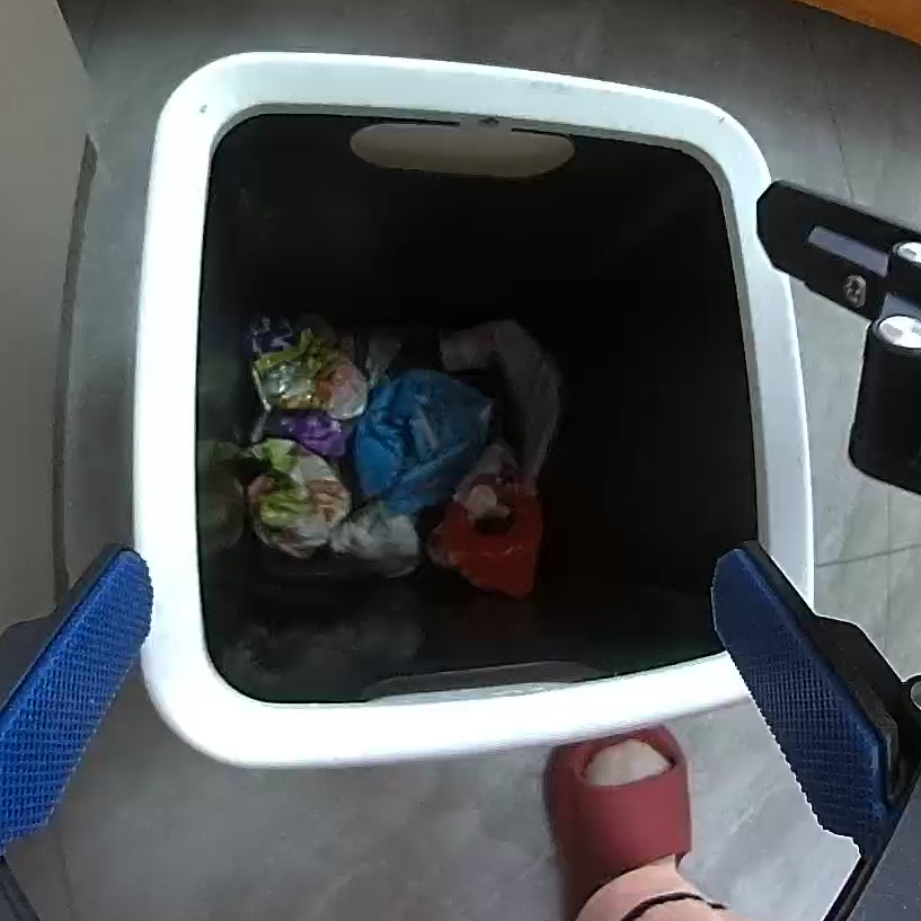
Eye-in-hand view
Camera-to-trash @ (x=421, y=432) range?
The depth is 0.398 meters.
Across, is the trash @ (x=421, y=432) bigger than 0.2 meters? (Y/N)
N
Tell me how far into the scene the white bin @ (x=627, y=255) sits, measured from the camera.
Roughly 0.291 meters.
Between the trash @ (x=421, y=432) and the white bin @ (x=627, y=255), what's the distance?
I get 0.164 meters.
